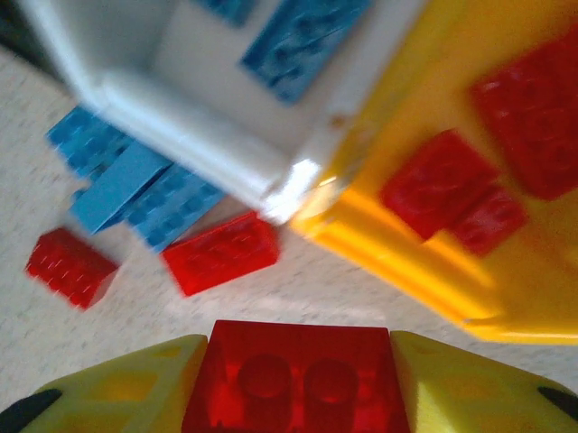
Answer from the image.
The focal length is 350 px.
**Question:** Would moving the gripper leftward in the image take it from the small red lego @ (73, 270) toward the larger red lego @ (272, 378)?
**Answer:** no

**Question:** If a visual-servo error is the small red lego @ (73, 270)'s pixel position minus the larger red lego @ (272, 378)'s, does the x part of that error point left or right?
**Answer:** left

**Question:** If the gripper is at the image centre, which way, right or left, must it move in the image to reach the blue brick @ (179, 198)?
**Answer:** left

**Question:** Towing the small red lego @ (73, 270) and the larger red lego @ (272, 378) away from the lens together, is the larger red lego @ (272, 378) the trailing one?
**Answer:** yes

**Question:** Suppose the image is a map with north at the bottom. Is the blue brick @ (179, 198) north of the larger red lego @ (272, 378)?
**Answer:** no

